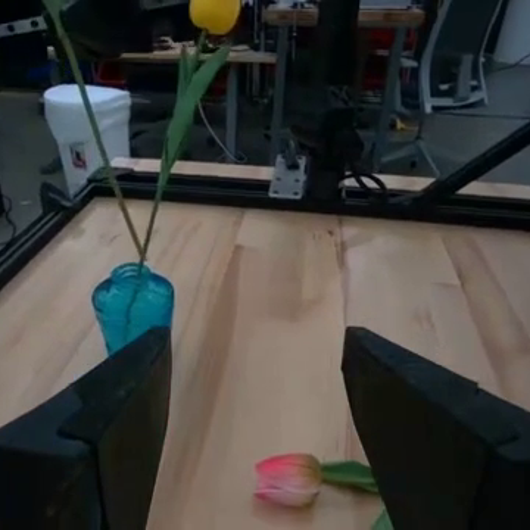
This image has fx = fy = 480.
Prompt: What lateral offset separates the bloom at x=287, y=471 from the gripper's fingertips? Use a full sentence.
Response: Measured sideways from the fingers, the position of the bloom at x=287, y=471 is 3.6cm to the right.

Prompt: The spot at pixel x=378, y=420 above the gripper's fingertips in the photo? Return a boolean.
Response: False.

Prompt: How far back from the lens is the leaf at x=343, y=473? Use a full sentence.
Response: Measured from the camera, the leaf at x=343, y=473 is 34.6cm away.

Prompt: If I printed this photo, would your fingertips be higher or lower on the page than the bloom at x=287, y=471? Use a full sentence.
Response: The fingertips are higher in the photo.

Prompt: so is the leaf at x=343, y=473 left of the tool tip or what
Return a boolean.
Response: false

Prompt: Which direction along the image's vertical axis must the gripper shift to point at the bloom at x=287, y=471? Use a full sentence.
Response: For the fingers to point right at the bloom at x=287, y=471, the wrist-cam view says move down.

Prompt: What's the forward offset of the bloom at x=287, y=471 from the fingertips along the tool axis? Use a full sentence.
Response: Looking down the gripper's axis, the fingertips are behind the bloom at x=287, y=471 by 16.6cm.

